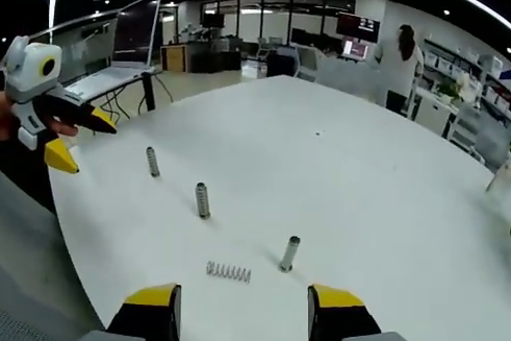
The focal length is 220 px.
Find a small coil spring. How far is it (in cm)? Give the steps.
Pixel: (238, 273)
Edges: (206, 267), (250, 276)
Apparent size = √((250 − 206)² + (276 − 267)²) = 45 px
True size ≈ 5.4 cm
Distance from the camera = focal length × true size ÷ apparent size = 220 × 5.4 ÷ 45 = 26.4 cm
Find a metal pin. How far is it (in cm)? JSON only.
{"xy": [295, 240], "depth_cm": 22.0}
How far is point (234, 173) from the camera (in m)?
0.398
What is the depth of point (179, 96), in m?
3.221
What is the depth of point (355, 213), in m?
0.327
